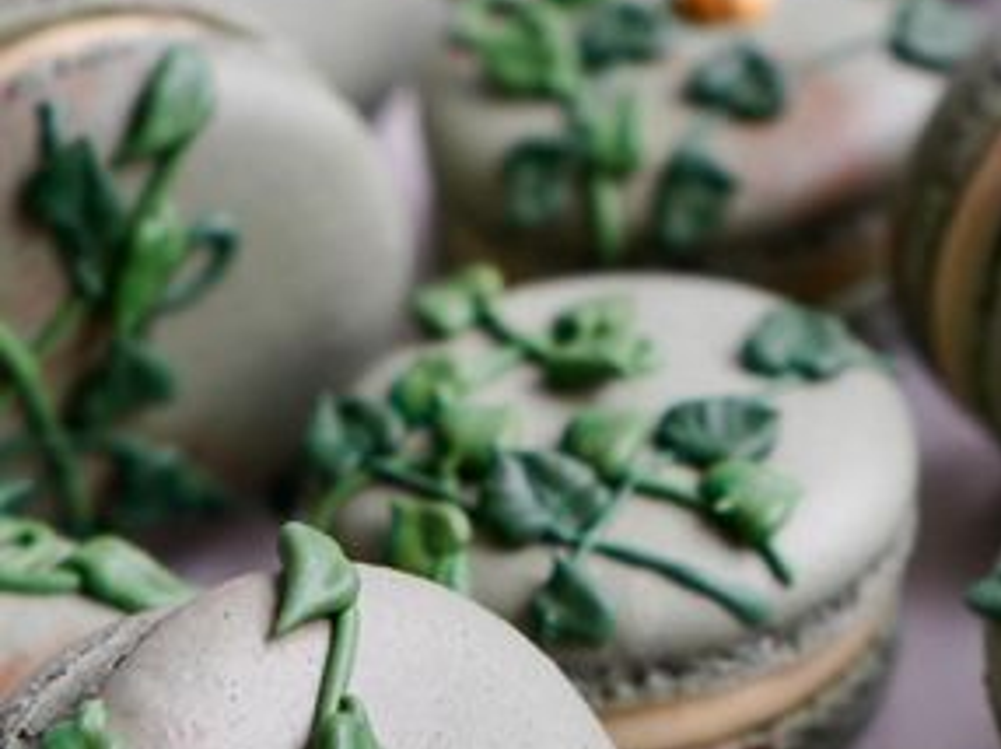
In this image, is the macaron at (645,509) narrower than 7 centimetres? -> yes
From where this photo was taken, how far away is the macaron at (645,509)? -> approximately 32.6 centimetres
